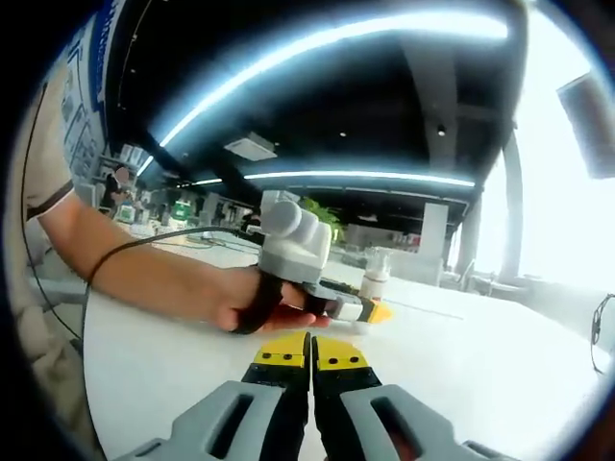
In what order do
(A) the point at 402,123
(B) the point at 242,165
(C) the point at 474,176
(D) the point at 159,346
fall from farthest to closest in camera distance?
(B) the point at 242,165 → (C) the point at 474,176 → (A) the point at 402,123 → (D) the point at 159,346

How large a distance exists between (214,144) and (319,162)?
2.357 m

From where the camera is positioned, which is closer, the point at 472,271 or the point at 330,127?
the point at 472,271

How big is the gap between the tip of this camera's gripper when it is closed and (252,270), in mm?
109

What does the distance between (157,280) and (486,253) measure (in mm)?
3571

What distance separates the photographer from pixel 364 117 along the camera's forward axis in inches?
95.07

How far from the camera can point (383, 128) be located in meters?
2.524

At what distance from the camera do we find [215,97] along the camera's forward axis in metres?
2.038

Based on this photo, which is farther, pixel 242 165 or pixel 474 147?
pixel 242 165

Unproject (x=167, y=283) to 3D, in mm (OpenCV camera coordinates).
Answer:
(-149, 46, 161)

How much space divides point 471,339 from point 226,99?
11.604 ft

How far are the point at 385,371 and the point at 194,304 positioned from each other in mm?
205

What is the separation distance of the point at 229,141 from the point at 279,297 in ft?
14.294

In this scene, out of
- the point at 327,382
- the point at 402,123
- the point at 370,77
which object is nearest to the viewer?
the point at 327,382

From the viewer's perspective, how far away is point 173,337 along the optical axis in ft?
0.471

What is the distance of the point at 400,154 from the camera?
301.1 centimetres

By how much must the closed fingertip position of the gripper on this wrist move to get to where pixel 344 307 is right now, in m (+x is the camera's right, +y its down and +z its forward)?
(0.019, 0.020, 0.083)

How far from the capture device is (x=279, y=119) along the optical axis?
111.19 inches

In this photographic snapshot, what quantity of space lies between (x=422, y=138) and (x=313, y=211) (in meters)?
2.544

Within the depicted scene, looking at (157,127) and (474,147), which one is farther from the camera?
(157,127)

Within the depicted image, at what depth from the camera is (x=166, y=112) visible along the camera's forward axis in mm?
2517

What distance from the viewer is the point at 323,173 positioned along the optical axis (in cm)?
427.9

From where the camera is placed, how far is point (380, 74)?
5.221 ft

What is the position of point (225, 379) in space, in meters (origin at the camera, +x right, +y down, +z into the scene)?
(-0.070, 0.109, 0.117)

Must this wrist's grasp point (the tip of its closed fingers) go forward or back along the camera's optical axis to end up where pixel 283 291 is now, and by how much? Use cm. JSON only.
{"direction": "forward", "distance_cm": 7.4}

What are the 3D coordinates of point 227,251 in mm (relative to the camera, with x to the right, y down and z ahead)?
(-352, 51, 753)

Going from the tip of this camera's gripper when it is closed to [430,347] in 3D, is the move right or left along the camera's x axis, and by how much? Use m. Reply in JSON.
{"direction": "right", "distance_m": 0.151}
